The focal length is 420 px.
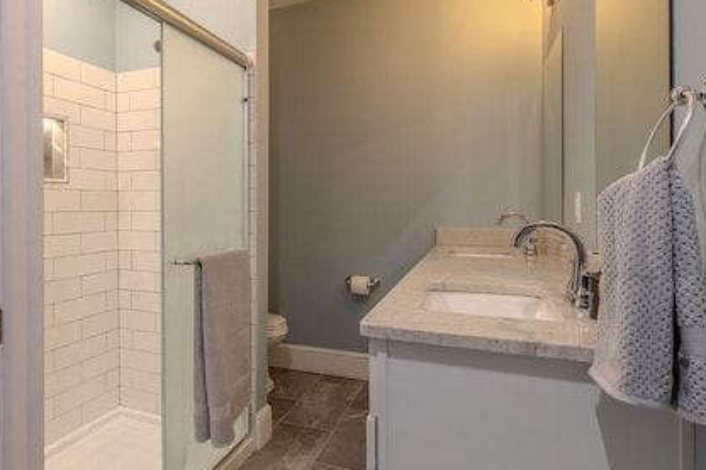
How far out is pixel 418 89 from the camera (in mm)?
2763

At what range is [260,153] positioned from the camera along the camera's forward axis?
1.96 metres

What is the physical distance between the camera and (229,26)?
1890mm

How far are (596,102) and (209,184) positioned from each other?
1392 millimetres

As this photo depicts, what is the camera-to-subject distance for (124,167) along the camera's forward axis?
2144mm

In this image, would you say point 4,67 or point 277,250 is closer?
point 4,67

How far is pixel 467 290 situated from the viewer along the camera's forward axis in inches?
61.6

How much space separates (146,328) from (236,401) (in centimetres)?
82

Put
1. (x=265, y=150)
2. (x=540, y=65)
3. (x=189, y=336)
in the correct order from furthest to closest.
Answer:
(x=540, y=65) → (x=265, y=150) → (x=189, y=336)

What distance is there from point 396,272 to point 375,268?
131 millimetres

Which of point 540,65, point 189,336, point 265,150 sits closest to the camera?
point 189,336

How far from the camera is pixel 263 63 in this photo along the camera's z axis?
6.46 feet

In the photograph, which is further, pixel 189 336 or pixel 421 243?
pixel 421 243

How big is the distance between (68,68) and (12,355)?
1.70 meters

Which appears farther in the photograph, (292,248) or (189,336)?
(292,248)

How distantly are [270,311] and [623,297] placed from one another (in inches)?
101

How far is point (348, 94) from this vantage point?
286cm

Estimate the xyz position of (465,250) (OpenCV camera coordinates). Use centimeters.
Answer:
(60, 8, 256)

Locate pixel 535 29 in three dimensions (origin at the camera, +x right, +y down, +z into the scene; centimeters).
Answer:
(100, -118, 259)

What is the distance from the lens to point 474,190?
273 centimetres

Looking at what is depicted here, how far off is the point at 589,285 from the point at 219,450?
150cm

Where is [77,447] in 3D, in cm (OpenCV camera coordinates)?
(-136, 104, 191)

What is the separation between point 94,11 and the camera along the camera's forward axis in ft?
6.43
